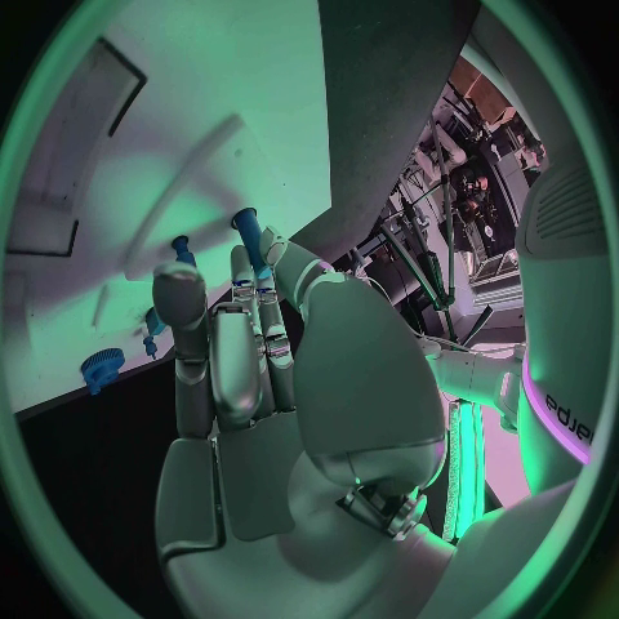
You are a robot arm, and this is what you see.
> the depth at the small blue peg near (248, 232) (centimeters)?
11.8
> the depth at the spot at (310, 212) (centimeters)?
20.0
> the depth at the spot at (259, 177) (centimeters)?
10.6
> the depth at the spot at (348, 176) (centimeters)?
17.8
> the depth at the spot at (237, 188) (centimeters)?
10.0
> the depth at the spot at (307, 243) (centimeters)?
29.0
